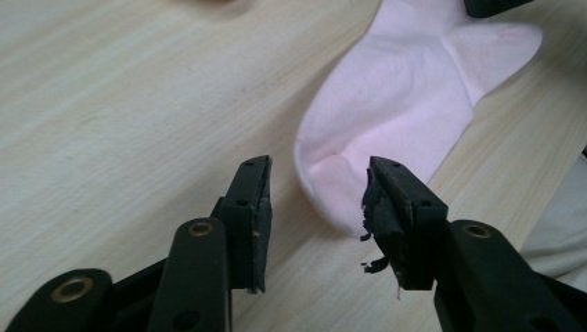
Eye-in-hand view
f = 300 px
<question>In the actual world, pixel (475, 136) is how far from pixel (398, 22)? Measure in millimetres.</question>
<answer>79 millimetres</answer>
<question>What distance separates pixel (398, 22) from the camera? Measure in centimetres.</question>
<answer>17.4 centimetres</answer>
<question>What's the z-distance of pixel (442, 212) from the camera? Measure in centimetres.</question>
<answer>7.1 centimetres</answer>
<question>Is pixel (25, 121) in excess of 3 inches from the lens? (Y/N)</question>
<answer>Y</answer>
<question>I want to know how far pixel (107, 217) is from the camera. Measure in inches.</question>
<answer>4.5 inches</answer>
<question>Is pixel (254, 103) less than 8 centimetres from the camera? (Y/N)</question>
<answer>N</answer>
